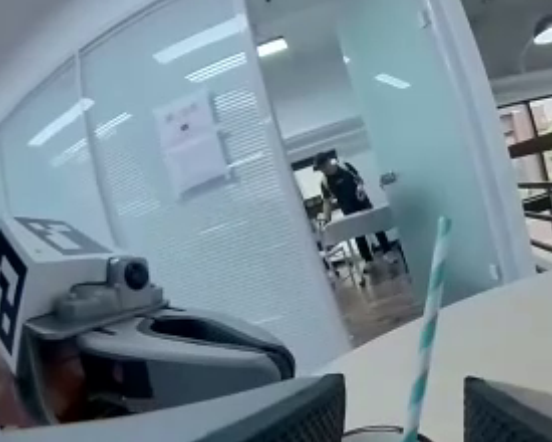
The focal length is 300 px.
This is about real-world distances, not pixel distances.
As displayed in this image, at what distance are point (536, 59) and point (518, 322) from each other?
4724 mm

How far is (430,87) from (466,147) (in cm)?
39.1

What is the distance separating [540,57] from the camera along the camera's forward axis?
2805mm

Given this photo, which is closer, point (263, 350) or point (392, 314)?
point (263, 350)

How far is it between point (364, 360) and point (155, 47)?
1891 millimetres

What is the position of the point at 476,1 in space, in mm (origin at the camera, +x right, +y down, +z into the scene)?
(2246, -2885, 2760)

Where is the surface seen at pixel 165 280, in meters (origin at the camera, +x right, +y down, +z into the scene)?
(-0.628, 0.322, 1.788)

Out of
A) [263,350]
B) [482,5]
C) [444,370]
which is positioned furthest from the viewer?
[482,5]

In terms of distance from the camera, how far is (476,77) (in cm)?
113.0

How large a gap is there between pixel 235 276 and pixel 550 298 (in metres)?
1.50

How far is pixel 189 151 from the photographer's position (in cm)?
163.7

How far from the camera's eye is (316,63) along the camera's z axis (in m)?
3.73

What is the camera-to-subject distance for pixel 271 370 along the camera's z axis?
0.14 m

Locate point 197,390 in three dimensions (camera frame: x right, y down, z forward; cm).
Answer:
(-4.0, 7.7, 13.8)

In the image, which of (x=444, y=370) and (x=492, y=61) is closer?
(x=444, y=370)

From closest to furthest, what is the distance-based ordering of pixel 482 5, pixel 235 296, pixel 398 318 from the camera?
pixel 235 296 < pixel 398 318 < pixel 482 5

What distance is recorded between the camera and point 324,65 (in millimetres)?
3713

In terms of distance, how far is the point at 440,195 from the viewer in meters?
1.54

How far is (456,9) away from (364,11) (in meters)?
0.72

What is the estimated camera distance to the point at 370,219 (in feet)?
9.30

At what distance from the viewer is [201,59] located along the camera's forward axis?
5.147 feet

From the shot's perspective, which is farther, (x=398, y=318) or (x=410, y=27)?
(x=398, y=318)

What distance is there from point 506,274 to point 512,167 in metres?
0.55
